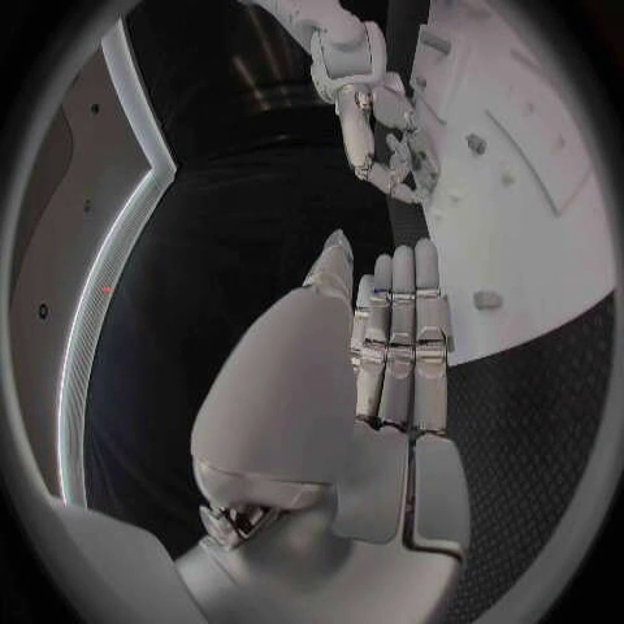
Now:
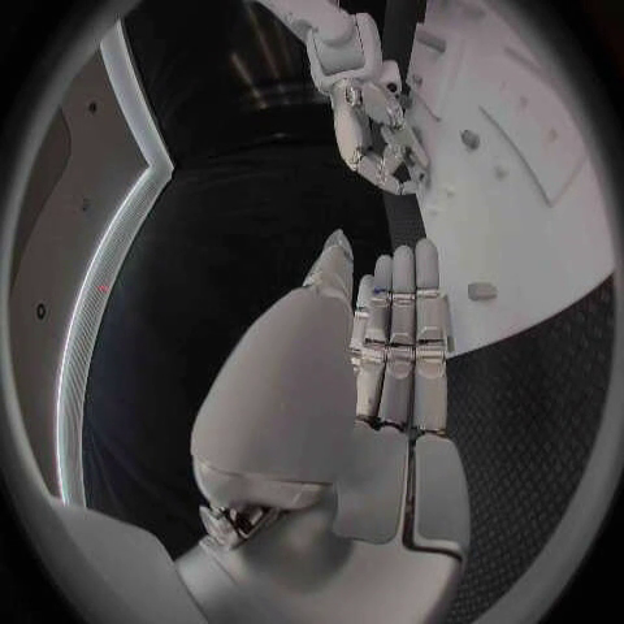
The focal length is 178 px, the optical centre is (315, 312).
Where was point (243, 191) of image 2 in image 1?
[246, 193]
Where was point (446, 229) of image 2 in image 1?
[451, 234]
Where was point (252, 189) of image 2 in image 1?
[255, 191]
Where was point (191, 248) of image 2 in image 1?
[194, 250]
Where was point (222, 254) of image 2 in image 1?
[225, 256]
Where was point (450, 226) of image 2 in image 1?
[455, 232]
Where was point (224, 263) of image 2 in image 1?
[226, 265]
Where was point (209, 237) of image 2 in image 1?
[212, 239]
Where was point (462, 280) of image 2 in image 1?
[466, 287]
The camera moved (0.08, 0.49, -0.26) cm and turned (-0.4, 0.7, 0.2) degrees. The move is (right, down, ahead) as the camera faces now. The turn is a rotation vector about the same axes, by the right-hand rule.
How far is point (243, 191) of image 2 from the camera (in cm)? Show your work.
Same point in image 1: (246, 193)
Lens distortion: too large to triangulate
Depth ≈ 118.2 cm
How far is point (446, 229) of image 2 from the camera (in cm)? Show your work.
Same point in image 1: (451, 234)
Lens distortion: too large to triangulate
Depth ≈ 18.1 cm
